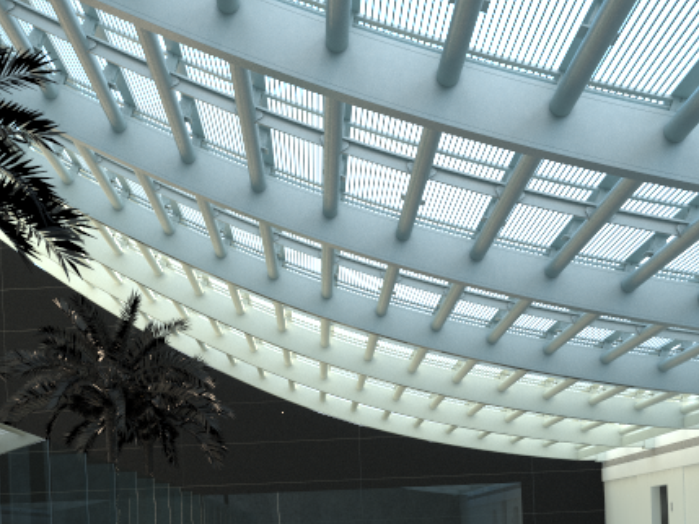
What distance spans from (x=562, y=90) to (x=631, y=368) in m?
13.2

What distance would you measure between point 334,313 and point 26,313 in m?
21.1

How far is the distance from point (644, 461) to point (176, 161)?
72.4ft

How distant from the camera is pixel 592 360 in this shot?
24.2 meters

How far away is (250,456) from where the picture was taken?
42.3 metres

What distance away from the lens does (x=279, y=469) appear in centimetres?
4226

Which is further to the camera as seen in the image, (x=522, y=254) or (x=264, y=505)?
(x=264, y=505)

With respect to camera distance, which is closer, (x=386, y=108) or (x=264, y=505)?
(x=386, y=108)

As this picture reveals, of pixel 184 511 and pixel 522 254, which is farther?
pixel 184 511

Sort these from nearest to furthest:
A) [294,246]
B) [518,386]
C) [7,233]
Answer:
[7,233] < [294,246] < [518,386]

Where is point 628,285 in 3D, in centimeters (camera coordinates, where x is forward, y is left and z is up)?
(1790, -340, -32)

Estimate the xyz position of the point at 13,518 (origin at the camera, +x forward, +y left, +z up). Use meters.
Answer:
(14.97, 3.62, -2.72)

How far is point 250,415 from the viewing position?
42560 millimetres

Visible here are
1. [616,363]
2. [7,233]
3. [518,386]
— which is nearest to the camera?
[7,233]

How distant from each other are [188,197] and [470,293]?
14.4ft

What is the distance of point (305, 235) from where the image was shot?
18255 mm

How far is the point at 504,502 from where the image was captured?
40.9m

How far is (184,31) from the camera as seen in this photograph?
40.5ft

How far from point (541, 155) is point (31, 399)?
1894 cm

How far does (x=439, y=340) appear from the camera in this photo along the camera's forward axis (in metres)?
24.2

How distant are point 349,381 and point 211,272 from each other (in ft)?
40.8

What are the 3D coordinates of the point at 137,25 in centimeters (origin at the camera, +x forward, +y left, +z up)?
(1255, 180, 195)

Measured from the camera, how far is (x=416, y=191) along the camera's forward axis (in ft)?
51.7
